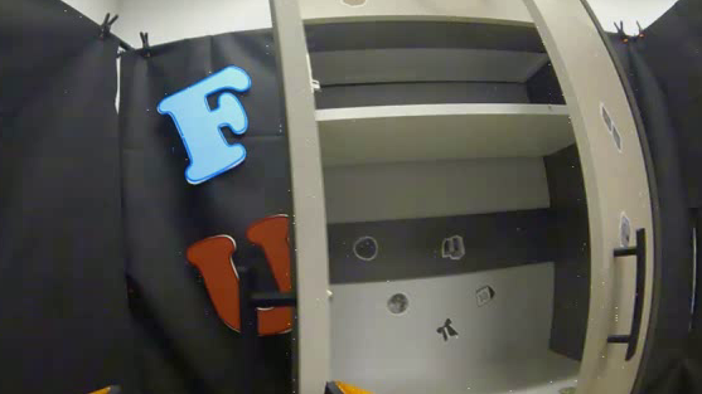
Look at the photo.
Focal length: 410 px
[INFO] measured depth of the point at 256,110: 101.2 cm
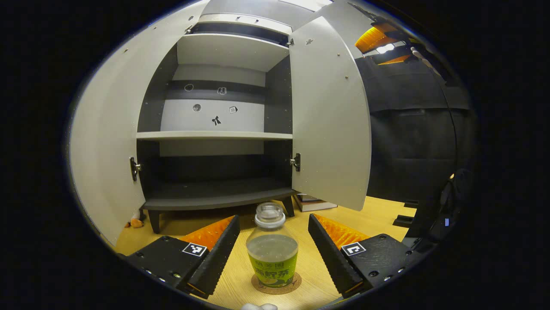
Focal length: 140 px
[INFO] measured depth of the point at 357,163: 25.3 cm
